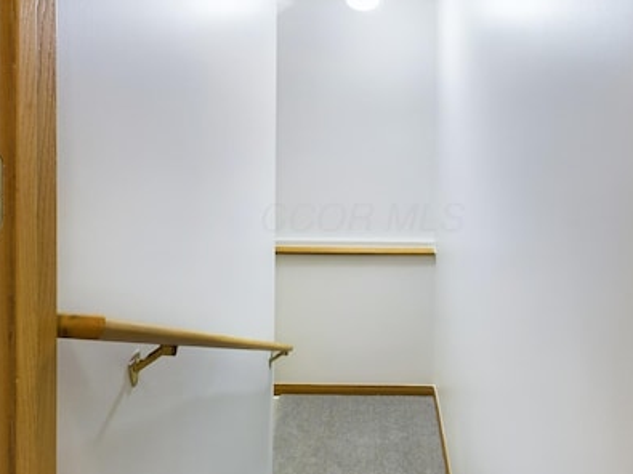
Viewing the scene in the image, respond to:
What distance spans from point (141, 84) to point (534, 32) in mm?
1012

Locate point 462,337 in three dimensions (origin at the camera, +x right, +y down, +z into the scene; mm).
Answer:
(701, 476, 2617)

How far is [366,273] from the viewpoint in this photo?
396 cm

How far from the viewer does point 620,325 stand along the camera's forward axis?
934 millimetres

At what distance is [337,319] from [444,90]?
5.80ft

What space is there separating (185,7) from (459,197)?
1847 millimetres

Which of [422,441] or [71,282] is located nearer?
[71,282]

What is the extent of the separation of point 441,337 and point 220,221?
7.07 ft

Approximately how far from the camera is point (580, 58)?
1.09 m

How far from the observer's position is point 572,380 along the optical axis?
3.81ft

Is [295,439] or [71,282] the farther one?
[295,439]

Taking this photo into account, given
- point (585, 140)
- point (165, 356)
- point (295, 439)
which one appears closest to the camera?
point (585, 140)

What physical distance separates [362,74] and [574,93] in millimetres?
2891

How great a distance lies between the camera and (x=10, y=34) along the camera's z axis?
1.93ft

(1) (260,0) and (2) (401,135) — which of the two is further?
(2) (401,135)

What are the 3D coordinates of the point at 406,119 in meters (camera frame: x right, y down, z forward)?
(0.65, -0.84, 3.89)

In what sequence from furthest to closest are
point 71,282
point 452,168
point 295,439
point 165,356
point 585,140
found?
point 295,439
point 452,168
point 165,356
point 585,140
point 71,282

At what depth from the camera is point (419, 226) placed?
3.96m

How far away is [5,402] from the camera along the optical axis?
0.61m

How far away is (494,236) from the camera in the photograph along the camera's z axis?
1953 millimetres

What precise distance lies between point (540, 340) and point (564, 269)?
0.26m

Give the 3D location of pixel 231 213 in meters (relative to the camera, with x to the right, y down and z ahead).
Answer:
(-0.28, -0.08, 1.88)

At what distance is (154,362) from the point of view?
1.25 meters
